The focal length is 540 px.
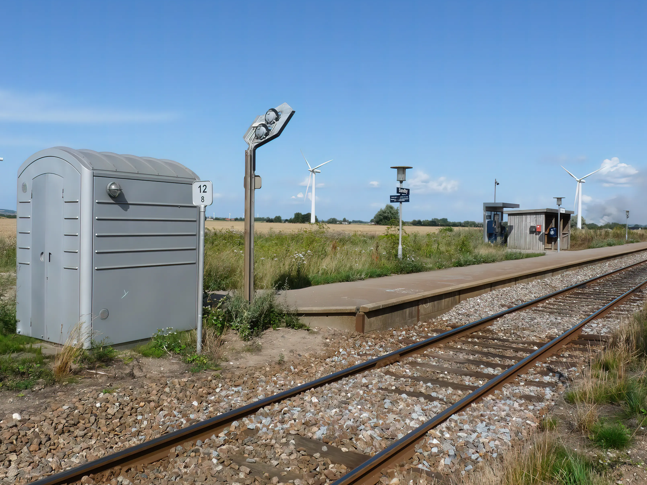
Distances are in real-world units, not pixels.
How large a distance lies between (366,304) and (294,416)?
4877mm

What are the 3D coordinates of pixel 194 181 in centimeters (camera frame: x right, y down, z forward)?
(-211, -99, 889)

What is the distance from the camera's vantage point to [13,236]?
2467 centimetres

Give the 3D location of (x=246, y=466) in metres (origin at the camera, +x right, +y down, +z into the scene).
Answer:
(-0.65, 1.89, 4.64)

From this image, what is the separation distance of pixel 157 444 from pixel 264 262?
1023cm

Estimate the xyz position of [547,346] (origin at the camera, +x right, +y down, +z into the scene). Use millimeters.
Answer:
(3615, 1674, 8846)

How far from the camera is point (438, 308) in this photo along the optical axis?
12946mm

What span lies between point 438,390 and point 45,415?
14.5 ft

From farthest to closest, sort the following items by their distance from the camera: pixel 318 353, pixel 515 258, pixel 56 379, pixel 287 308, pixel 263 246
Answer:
pixel 515 258 → pixel 263 246 → pixel 287 308 → pixel 318 353 → pixel 56 379

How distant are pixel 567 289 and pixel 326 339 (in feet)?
33.5

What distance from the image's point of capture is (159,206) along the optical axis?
848 centimetres

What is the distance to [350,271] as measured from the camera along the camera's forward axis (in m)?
16.4

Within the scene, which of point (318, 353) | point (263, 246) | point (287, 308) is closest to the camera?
point (318, 353)

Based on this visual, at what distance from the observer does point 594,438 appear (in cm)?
511

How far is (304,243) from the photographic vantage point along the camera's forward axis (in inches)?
725

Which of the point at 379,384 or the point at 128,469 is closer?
the point at 128,469

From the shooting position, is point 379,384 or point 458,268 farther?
point 458,268

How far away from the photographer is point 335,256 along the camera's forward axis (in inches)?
716

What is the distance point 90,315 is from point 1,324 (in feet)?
7.32

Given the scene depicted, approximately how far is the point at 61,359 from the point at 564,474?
5633 mm

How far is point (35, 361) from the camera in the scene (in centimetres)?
703

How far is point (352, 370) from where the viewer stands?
7.36 m

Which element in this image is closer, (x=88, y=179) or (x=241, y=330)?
(x=88, y=179)
